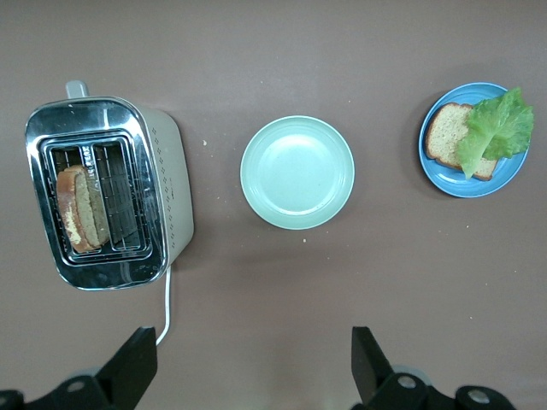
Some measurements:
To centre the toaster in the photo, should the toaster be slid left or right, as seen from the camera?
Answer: Right
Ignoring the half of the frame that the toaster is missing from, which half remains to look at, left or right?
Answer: Left
